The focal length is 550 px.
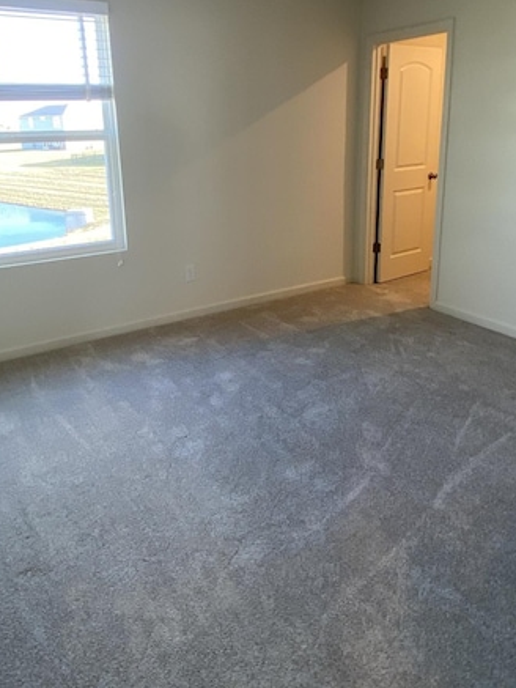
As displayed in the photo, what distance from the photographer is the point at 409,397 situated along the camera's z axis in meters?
3.06

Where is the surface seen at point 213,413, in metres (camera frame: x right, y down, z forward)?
(-0.24, 0.33, 2.93)

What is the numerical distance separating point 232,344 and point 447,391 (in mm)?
1399

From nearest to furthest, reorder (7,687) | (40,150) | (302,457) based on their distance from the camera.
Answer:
(7,687), (302,457), (40,150)

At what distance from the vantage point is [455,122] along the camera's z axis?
147 inches

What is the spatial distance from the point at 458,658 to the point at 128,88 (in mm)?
3358

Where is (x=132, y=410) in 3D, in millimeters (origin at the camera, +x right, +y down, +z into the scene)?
(-667, 316, 2956)

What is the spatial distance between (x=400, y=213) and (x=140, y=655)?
13.6ft

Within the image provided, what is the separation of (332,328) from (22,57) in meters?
2.72

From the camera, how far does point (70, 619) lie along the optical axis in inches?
71.5

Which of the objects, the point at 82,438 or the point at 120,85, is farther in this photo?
the point at 120,85

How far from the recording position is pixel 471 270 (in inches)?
158

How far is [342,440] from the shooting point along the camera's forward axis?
8.86ft

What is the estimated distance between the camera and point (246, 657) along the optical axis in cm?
171

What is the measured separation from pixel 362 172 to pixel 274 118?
1006mm

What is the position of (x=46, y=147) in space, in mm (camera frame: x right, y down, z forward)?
(-1355, -1267, 3263)

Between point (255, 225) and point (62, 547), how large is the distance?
286cm

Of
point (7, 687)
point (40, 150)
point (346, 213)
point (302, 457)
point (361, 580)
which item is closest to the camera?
point (7, 687)

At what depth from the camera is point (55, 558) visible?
2.05 m

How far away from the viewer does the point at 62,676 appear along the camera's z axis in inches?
65.2

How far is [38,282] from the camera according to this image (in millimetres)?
3519

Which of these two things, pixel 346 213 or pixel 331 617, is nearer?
pixel 331 617
